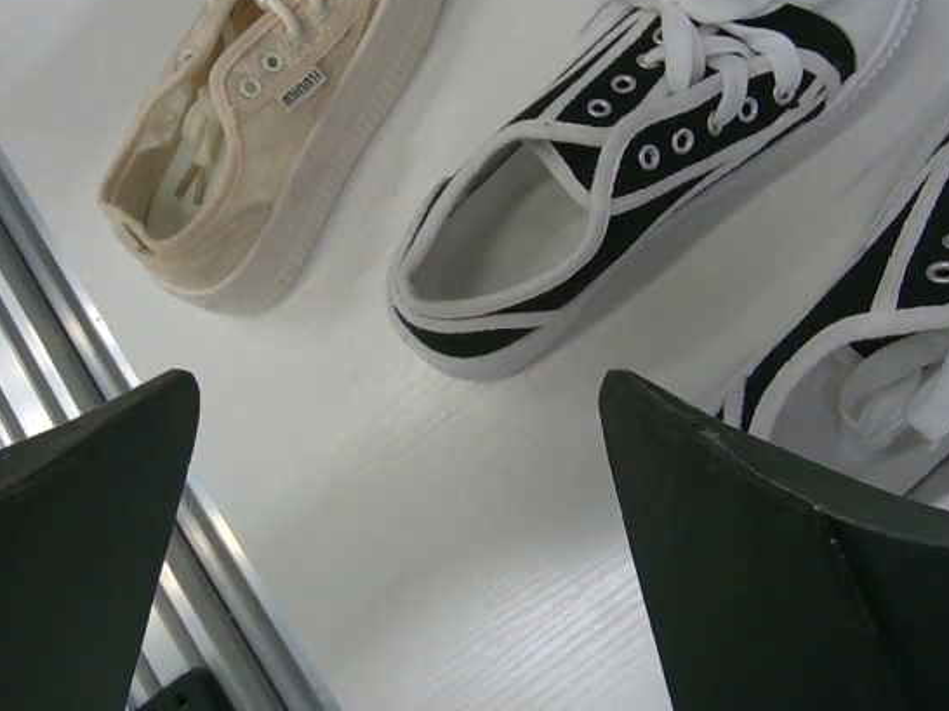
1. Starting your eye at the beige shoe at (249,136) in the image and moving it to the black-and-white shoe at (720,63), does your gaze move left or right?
right
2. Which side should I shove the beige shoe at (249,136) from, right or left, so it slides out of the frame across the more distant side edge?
left
